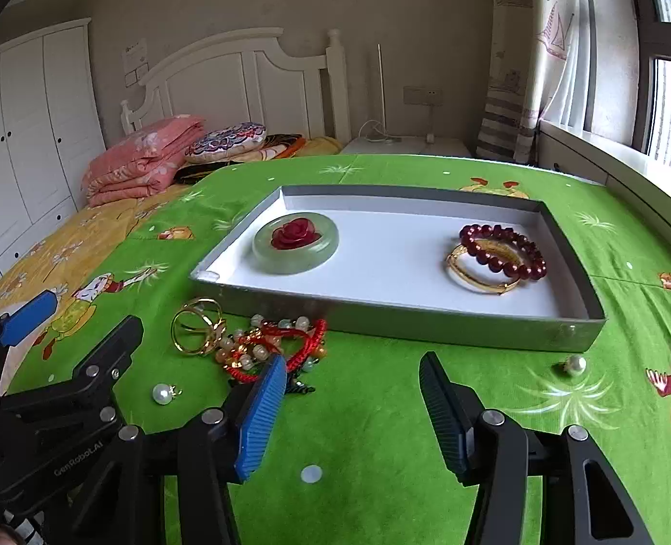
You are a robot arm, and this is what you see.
Input: Could you estimate how much farther the grey tray at column 447, row 328 is from the camera than the bed at column 375, row 451? Report lengths in cm. A rough figure will do.
Output: 3
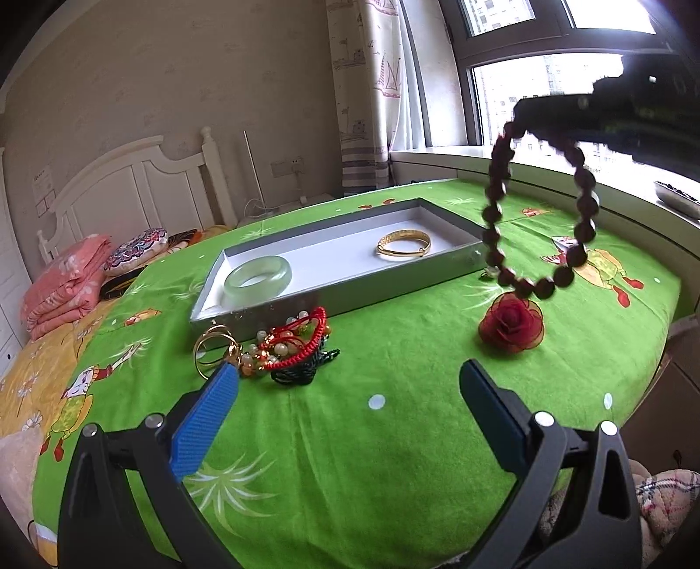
Input: Could you estimate how much farther the grey tray at column 350, row 294 is from the camera than the red fabric rose at column 512, row 328? Report lengths in cm. A rough figure will do.
Output: 6
